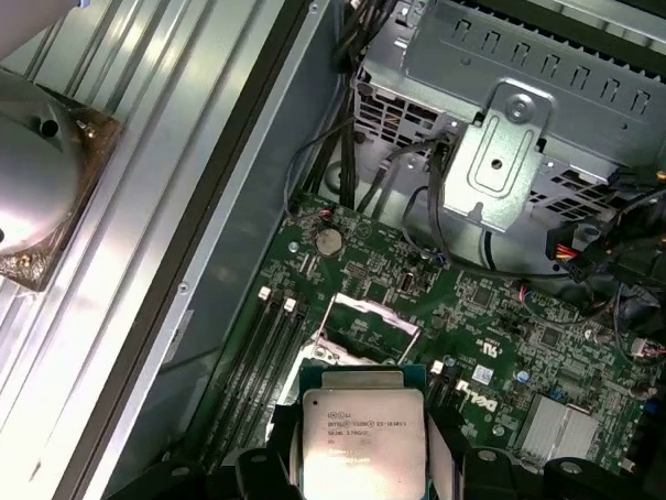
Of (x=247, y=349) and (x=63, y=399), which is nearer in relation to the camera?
(x=247, y=349)

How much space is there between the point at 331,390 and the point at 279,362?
18.5 centimetres

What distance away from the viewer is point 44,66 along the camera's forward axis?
0.380 meters

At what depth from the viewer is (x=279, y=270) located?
335mm

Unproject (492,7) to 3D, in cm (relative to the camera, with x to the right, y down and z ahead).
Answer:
(9.7, -14.7, 26.1)

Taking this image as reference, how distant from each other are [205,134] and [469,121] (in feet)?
0.731

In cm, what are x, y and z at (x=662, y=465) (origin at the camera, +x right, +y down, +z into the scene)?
(21.8, 14.3, 28.3)

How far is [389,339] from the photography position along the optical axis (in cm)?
32.7

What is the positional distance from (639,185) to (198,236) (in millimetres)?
237

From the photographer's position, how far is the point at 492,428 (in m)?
0.318

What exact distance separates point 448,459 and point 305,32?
7.04 inches

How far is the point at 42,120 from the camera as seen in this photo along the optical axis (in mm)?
339

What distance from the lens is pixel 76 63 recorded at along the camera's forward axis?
0.380 m

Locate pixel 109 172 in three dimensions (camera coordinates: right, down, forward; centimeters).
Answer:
(-19.1, -6.6, 37.1)

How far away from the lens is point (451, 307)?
32.7 cm

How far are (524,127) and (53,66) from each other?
38.9 centimetres

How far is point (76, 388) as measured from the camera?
0.358 m

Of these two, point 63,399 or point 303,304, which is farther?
point 63,399

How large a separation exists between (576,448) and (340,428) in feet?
0.810

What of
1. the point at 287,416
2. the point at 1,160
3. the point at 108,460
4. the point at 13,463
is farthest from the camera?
the point at 13,463

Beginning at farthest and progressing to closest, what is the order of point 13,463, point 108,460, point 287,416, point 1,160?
point 13,463 → point 1,160 → point 108,460 → point 287,416

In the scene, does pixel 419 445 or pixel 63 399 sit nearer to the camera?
pixel 419 445

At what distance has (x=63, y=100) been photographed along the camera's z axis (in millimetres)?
366
